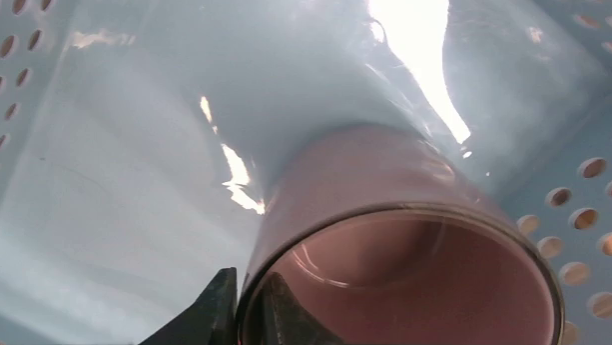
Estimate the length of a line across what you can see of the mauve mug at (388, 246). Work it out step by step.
Real span: about 7.2 cm
Opposite edges: (248, 269), (513, 227)
Apparent span = sqrt((513 - 248)^2 + (269 - 227)^2) = 268 px
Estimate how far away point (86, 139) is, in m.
0.189
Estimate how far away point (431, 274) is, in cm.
16.8
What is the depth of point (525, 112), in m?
0.172
